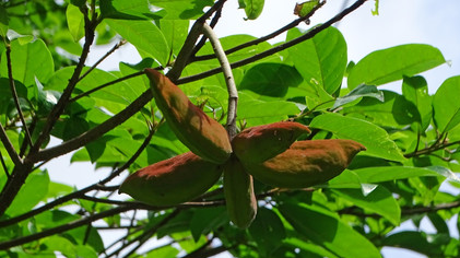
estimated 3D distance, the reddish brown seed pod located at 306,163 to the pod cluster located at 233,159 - 2.1 inches.
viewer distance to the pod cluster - 31.1 inches.
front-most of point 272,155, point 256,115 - Point 272,155.
